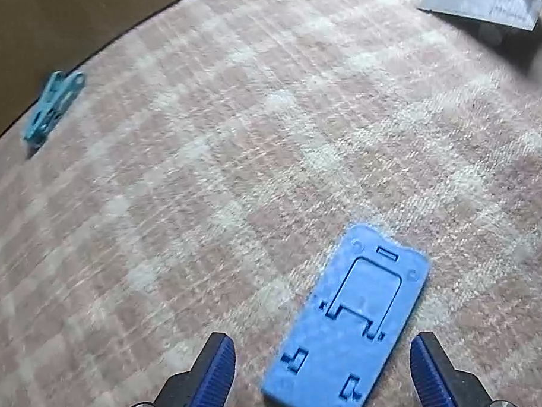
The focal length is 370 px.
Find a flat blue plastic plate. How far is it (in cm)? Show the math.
Location: (347, 331)
Edges: (305, 304), (392, 351)
Size in the image = sqrt((392 - 305)^2 + (351 - 304)^2) = 99 px
True size: about 3.7 cm
Depth = focal length * true size / size in the image = 370 * 3.7 / 99 = 13.8 cm
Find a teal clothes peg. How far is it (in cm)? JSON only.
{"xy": [53, 105], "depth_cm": 17.1}
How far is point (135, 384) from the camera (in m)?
0.14
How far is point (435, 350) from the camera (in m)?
0.10
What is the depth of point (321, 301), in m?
0.14
